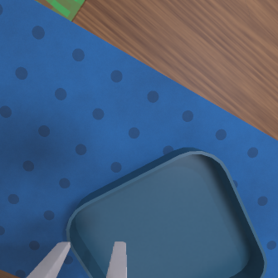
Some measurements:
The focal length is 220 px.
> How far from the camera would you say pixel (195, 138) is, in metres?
Somewhere near 0.187 m.
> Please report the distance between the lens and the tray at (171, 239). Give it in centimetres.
Approximately 19.0 cm.
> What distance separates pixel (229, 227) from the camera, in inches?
Looks like 7.6 in.
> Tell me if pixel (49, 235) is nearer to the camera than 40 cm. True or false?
true
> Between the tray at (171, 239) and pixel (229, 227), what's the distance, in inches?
Roughly 2.2 in.
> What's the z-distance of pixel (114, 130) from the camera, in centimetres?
Maybe 18.3 cm.
